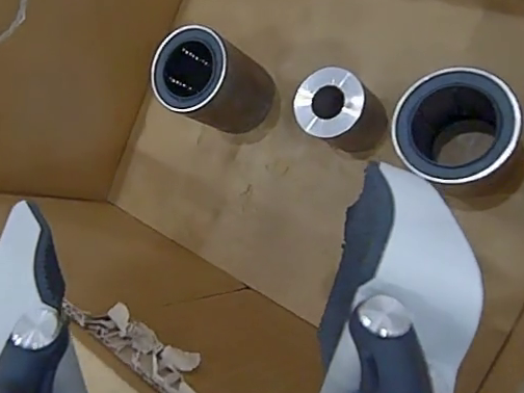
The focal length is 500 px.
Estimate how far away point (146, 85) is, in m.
0.38
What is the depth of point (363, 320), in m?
0.08
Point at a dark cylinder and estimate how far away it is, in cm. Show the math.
Position in the image: (240, 98)
Opposite edges: (155, 55), (273, 102)
Apparent size = √((273 − 155)² + (102 − 55)²) = 127 px
Actual size ≈ 8.0 cm
Depth = focal length × actual size / apparent size = 500 × 8.0 / 127 = 31.5 cm
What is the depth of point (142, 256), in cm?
30.3
